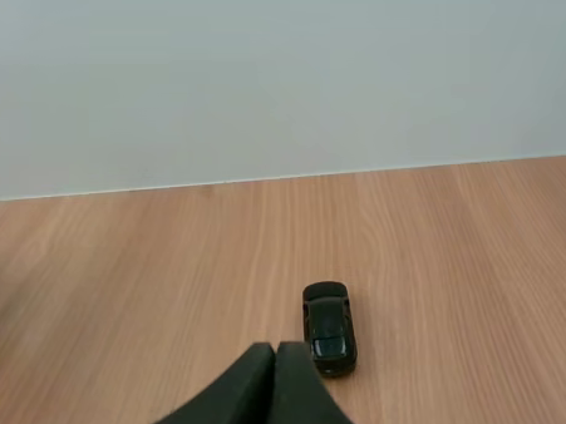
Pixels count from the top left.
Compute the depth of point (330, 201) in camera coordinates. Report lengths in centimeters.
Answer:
roughly 40 cm
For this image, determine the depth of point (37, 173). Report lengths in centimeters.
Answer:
roughly 45 cm
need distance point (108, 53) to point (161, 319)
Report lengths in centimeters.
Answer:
roughly 21 cm
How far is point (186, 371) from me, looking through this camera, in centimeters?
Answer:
roughly 27 cm
